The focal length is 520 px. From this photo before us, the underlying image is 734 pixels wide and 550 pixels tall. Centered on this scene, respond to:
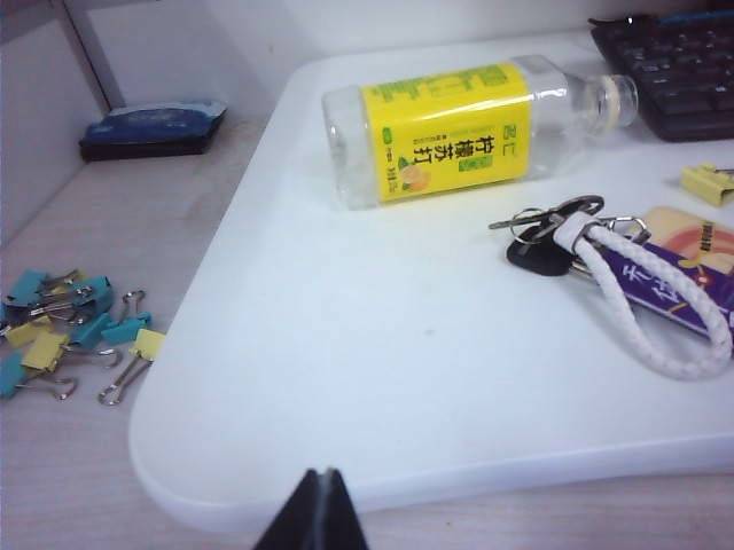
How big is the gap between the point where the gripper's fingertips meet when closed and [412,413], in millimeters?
98

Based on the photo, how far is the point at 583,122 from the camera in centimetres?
30.0

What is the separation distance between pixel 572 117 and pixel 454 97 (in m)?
0.071

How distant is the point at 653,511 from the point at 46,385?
1.014 ft

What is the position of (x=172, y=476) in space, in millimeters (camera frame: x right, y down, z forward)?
(-71, 70, 183)

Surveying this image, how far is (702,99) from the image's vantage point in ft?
1.020

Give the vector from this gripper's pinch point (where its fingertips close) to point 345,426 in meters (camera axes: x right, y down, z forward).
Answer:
(-0.002, 0.017, 0.094)

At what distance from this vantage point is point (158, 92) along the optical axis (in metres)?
0.573

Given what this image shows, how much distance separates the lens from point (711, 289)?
0.207 m

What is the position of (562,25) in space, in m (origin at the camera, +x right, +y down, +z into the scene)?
(0.181, -0.245, 0.511)

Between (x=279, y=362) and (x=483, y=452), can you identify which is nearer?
(x=483, y=452)

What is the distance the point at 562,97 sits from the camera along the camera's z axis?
0.904 ft

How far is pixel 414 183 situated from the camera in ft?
0.942

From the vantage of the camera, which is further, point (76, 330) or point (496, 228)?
point (76, 330)

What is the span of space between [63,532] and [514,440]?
0.630 feet

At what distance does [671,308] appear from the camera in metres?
0.202

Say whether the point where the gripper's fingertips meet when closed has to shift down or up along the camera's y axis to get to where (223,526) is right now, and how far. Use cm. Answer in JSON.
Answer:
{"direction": "down", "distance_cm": 4.5}

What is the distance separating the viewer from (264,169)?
35.6cm

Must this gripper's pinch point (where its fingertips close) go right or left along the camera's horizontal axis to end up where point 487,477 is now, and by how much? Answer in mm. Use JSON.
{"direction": "right", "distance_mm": 46}

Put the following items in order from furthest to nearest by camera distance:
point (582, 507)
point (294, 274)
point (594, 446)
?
point (294, 274), point (582, 507), point (594, 446)

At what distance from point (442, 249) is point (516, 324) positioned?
2.46 inches

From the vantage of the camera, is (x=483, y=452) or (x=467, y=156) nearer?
(x=483, y=452)

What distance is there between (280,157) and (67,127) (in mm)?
286

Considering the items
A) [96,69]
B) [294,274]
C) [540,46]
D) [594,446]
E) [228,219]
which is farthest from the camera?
[96,69]

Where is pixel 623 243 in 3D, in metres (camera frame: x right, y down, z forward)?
(0.098, -0.013, 0.209)

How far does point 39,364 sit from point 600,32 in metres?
0.439

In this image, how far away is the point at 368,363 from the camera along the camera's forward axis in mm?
210
